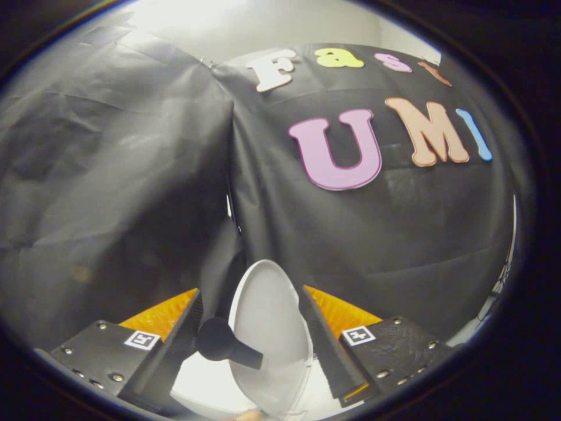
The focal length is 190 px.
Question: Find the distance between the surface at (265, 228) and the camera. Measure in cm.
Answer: 64 cm

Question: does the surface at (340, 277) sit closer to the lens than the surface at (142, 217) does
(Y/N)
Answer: N

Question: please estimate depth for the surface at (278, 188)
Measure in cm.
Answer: 74 cm

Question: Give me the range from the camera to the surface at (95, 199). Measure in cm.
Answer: 23 cm

